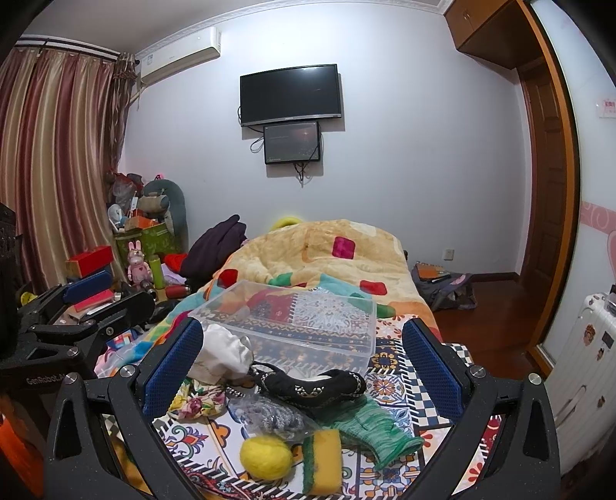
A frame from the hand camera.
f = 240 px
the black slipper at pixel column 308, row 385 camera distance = 19.4 centimetres
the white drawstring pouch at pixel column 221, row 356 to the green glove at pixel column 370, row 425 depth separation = 6.2 centimetres
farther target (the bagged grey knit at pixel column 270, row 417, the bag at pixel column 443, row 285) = the bag
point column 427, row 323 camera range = 50.3 centimetres
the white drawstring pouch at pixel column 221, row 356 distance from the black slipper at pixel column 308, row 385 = 11.0 centimetres
